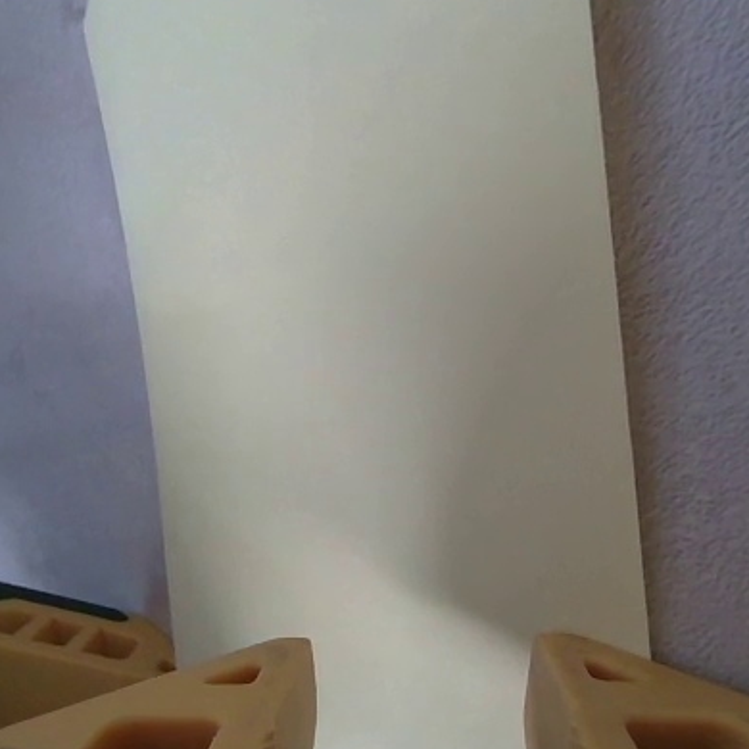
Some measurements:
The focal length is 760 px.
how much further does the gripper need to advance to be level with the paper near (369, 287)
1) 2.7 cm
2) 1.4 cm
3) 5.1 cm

1

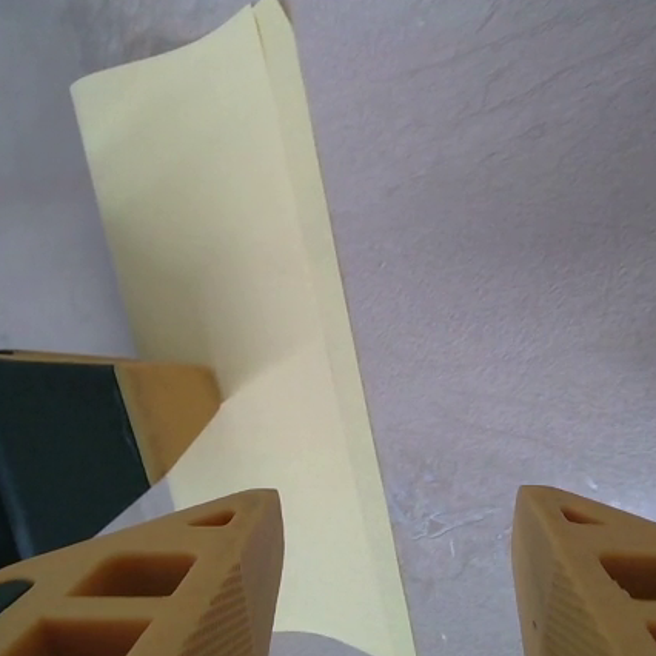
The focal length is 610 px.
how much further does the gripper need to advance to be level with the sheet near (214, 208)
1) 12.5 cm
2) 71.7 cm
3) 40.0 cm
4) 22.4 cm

1

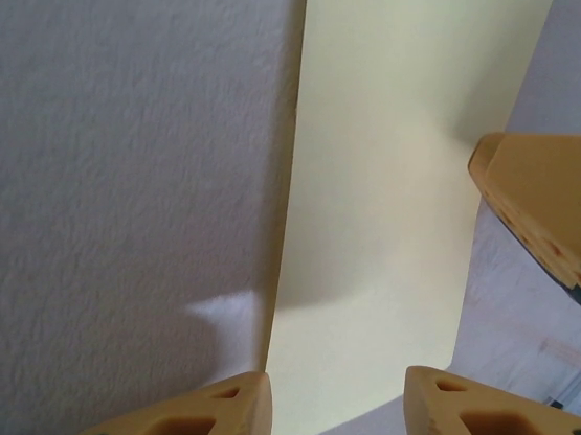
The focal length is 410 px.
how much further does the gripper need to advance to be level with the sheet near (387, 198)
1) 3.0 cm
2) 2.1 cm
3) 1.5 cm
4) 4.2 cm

4

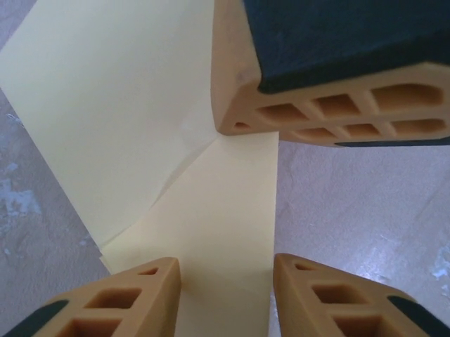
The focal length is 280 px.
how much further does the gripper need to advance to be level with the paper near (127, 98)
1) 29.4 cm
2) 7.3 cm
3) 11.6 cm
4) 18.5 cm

2

